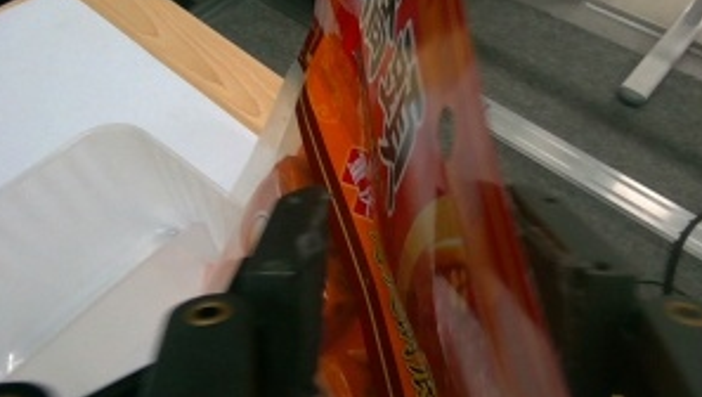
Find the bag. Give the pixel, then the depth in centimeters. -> 403,173, 9.5 centimetres
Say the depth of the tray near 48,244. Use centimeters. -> 28.2
